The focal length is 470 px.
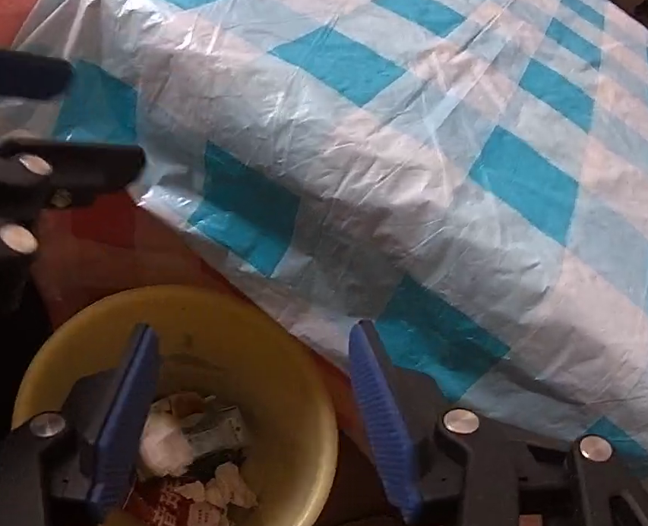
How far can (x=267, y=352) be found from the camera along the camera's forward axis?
0.359m

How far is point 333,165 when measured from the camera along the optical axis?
0.187m

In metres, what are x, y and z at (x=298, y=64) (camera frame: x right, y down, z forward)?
(-0.010, -0.094, 0.207)

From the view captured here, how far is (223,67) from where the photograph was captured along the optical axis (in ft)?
0.651

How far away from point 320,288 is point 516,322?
0.317 ft

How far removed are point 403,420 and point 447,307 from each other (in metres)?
0.111

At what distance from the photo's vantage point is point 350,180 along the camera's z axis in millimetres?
185

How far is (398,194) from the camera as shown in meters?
0.180

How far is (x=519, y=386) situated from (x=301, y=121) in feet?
0.484

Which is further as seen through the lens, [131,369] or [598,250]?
[598,250]

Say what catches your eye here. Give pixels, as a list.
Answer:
- yellow bin [292, 470]

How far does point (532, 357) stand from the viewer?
17.5cm

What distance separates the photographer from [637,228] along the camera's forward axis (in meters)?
0.209

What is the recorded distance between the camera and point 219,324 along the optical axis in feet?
1.158

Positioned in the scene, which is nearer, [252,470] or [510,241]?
[510,241]

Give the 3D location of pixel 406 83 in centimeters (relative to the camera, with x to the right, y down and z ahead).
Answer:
(4.4, -9.0, 22.3)

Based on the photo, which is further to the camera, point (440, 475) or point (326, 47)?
point (326, 47)

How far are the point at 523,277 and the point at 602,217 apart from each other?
0.251ft
